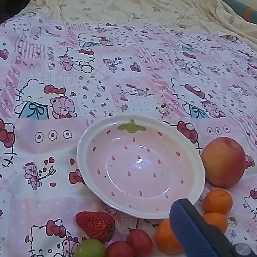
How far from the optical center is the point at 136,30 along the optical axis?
834mm

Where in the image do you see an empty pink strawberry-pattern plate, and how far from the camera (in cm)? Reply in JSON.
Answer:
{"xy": [141, 136], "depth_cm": 40.9}

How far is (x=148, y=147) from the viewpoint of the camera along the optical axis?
401 mm

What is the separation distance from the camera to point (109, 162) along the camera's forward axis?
13.94 inches

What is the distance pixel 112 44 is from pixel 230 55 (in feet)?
1.570

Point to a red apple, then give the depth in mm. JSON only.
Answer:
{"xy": [223, 167], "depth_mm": 340}

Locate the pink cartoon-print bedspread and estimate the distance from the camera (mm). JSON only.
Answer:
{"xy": [70, 80], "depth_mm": 482}

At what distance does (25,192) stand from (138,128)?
0.739ft

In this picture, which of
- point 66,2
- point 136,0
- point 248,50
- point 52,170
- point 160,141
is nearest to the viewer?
point 52,170

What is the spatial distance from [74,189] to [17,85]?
0.819ft

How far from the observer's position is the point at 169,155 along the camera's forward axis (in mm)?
392

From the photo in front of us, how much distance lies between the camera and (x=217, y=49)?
2.709 ft

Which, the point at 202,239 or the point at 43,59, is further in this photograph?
the point at 43,59

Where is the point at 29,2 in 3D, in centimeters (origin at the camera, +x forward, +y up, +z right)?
(101.1, 67.5, -48.1)

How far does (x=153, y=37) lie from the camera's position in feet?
2.588

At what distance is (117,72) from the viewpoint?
0.549 meters

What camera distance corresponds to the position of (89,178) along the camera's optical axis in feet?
0.975

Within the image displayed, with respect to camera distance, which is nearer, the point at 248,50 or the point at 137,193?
the point at 137,193

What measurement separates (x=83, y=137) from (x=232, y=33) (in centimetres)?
105.9

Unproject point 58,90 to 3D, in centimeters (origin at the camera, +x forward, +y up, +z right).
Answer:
(42.9, 7.4, -13.4)
